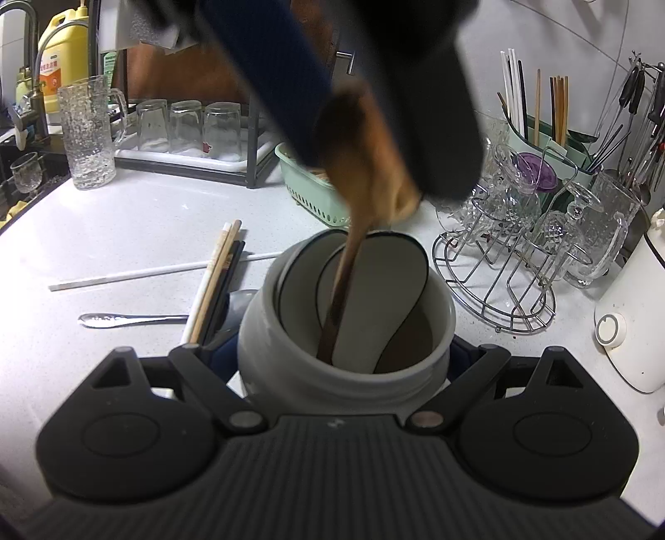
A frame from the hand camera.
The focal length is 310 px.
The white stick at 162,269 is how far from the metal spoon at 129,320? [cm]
6cm.
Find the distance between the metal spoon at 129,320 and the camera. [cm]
21cm.
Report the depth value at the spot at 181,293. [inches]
9in.
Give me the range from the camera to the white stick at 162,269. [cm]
25cm.
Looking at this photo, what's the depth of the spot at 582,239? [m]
0.27m.
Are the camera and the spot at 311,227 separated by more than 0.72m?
No.
